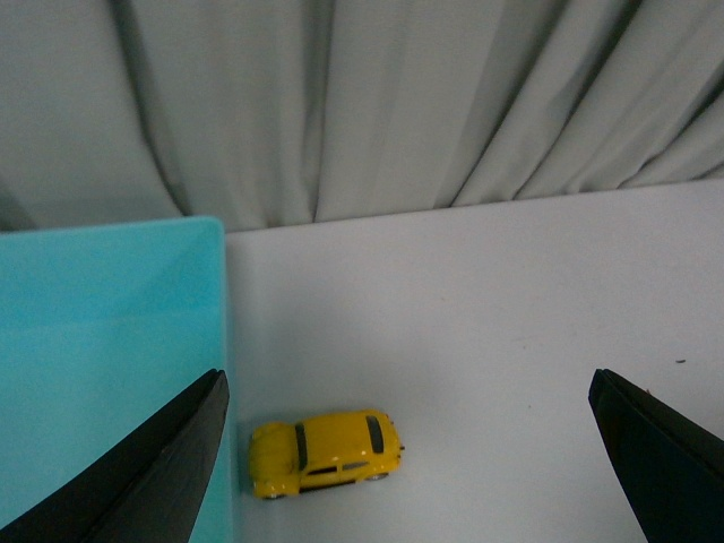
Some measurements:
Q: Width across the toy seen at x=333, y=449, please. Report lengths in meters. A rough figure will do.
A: About 0.05 meters across.
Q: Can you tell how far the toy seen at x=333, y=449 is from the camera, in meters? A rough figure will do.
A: Roughly 0.29 meters from the viewpoint.
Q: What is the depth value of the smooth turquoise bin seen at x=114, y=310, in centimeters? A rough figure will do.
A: Close to 36 centimeters.
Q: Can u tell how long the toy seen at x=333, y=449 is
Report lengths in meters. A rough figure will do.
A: It's 0.10 meters long.
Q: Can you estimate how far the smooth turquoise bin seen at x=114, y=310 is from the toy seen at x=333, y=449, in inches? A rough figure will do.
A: Close to 8 inches.
